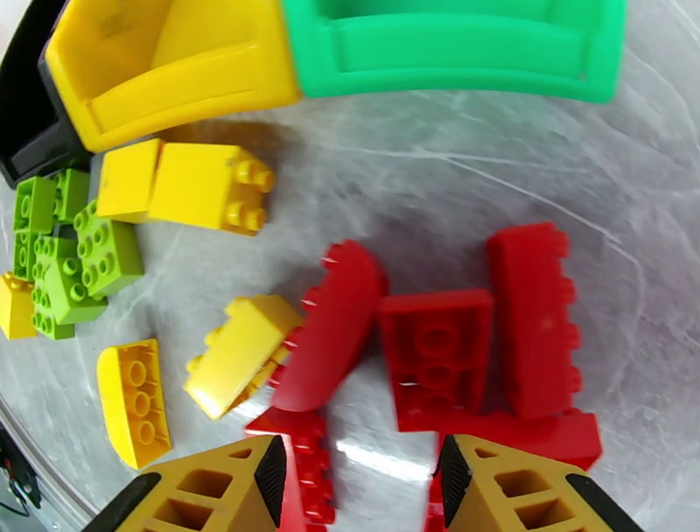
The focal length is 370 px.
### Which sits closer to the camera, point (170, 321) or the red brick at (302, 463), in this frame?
the red brick at (302, 463)

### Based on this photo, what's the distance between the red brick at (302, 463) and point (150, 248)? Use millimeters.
128 mm

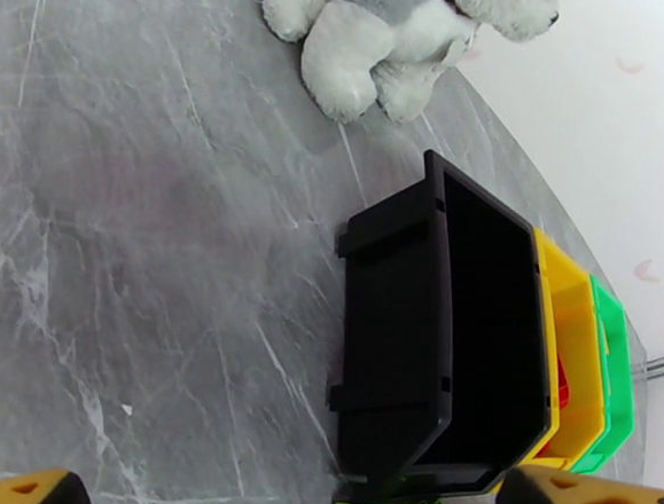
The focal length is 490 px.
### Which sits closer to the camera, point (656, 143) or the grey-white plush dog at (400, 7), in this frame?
the grey-white plush dog at (400, 7)

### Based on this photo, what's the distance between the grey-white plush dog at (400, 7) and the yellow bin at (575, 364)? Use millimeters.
312 mm

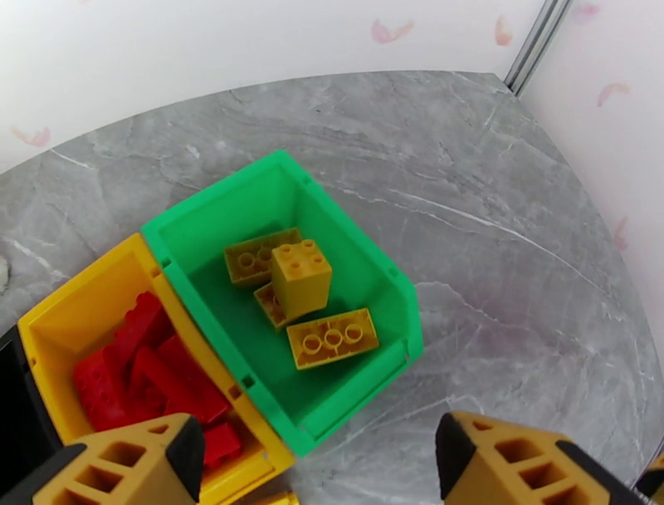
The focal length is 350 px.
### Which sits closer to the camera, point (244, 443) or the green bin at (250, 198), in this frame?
point (244, 443)

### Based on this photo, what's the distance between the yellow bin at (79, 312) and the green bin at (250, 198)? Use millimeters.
157 mm

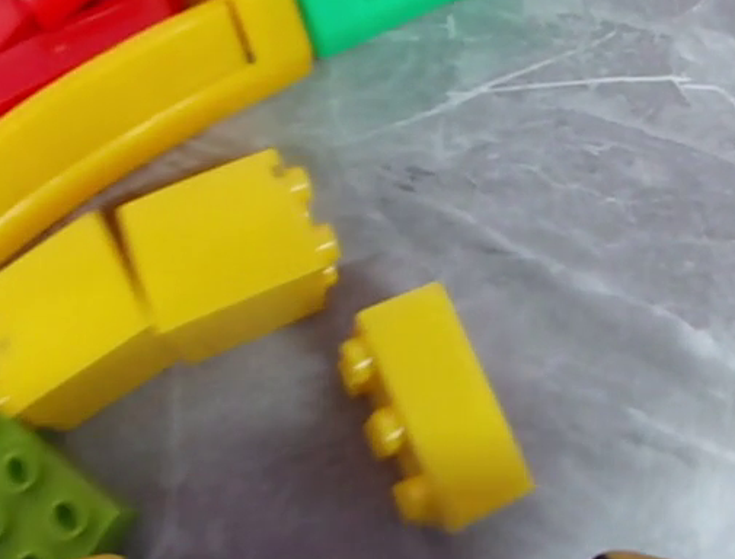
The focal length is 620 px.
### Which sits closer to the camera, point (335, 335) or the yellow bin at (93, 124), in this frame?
the yellow bin at (93, 124)

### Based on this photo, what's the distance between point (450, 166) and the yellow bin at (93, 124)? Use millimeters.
98 mm

